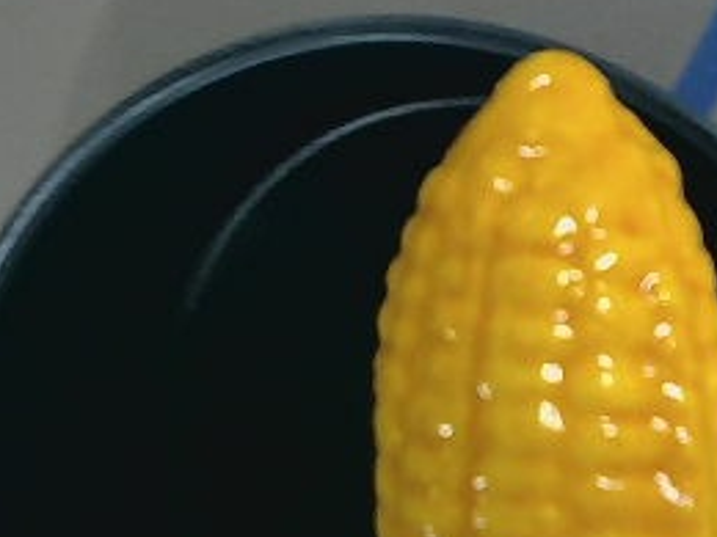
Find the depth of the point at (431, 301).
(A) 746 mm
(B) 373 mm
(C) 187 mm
(C) 187 mm
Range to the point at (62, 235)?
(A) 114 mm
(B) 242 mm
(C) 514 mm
(B) 242 mm
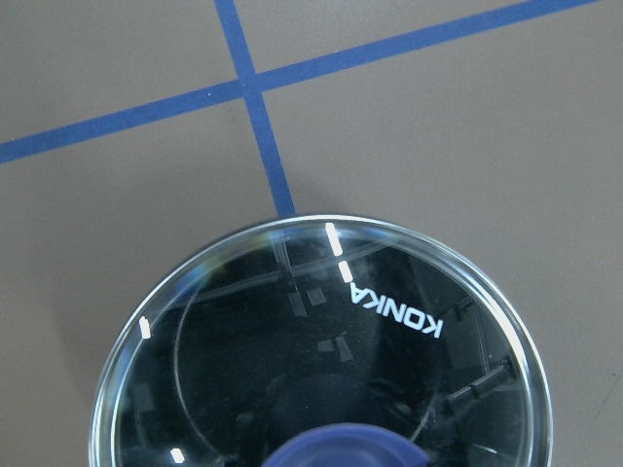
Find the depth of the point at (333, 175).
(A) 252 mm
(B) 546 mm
(A) 252 mm
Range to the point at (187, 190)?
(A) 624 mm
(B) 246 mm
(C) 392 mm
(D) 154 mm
(B) 246 mm
